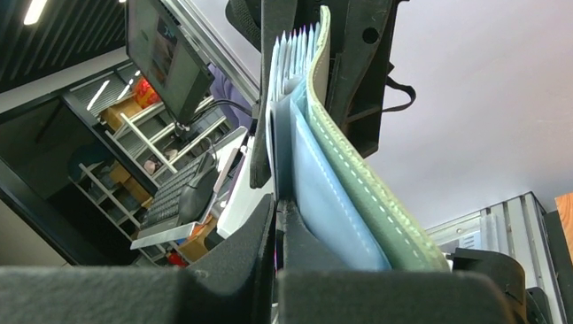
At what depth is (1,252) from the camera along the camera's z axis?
3.763 m

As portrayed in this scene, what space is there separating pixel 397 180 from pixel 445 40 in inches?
10.69

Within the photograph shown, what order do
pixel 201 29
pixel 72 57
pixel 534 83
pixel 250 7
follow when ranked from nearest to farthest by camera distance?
pixel 250 7 → pixel 534 83 → pixel 201 29 → pixel 72 57

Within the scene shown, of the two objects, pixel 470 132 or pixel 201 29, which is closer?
pixel 470 132

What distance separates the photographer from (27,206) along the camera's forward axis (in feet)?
11.875

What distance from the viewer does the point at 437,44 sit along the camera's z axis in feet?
1.884

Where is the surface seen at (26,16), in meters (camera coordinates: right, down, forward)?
(-2.051, -1.149, 3.001)

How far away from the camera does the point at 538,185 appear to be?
61.9 centimetres

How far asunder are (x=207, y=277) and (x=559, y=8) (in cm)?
60.8

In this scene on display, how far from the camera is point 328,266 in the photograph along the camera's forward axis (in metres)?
0.080

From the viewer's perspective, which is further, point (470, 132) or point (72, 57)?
point (72, 57)

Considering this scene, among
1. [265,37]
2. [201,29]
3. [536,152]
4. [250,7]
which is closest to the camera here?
[265,37]

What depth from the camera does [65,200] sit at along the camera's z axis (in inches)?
159.12

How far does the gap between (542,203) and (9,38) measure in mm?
3829

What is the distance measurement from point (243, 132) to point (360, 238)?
21.90 inches

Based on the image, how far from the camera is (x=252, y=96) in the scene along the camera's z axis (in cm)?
72.4

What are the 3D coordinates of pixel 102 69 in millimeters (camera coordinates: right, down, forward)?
(-2110, -1063, 4377)

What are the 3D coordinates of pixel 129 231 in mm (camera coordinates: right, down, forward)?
(-1823, 808, 4480)

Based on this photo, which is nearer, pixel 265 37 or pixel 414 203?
pixel 265 37

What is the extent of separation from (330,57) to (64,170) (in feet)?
15.243

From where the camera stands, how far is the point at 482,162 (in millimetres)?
639

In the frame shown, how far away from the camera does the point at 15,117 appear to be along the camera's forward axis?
3824mm

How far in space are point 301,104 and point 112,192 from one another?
15.504 feet
